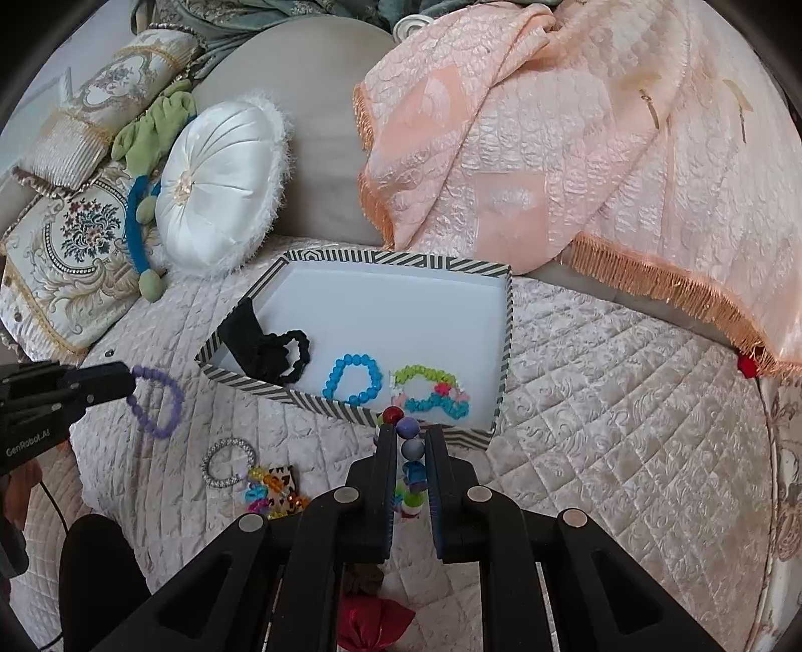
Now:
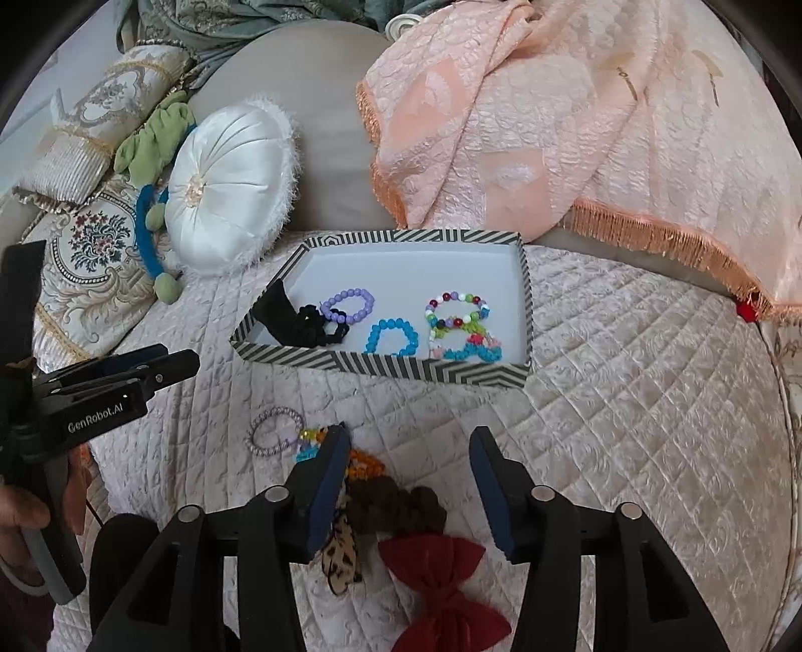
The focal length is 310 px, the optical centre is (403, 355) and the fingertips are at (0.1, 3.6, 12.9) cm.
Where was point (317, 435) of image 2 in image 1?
[264, 476]
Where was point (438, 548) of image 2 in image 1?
[365, 611]
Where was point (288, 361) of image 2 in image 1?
[249, 389]
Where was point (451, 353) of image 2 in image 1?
[414, 403]
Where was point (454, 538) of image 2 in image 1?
[384, 600]
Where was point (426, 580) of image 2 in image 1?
[353, 640]
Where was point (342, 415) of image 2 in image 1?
[293, 456]
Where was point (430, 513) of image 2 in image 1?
[364, 576]
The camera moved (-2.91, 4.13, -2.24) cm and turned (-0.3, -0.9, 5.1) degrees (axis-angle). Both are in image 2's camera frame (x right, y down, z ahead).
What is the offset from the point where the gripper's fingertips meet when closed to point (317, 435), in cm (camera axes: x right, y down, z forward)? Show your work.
Match in image 1: (264, 476)
Lens distortion: too large to triangulate
Depth ≈ 25.1 cm
Right of the camera ≈ -7.4 cm
Down from the camera ≈ 6.8 cm
Offset = (right, down, depth) - fingertips = (-7.4, 6.8, 25.1) - (0.1, 3.6, 12.9) = (-7.5, 3.2, 12.2) cm
If I closed now, would that point be between the fingertips? no
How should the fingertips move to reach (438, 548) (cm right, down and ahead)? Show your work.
Match in image 1: (365, 611)
Lens distortion: too large to triangulate
Depth ≈ 16.7 cm
Right of the camera ≈ 2.2 cm
Down from the camera ≈ 12.1 cm
Offset = (right, down, depth) - fingertips = (2.2, 12.1, 16.7) - (0.1, 3.6, 12.9) = (2.1, 8.5, 3.8) cm
If I closed now, would that point be between the fingertips? no
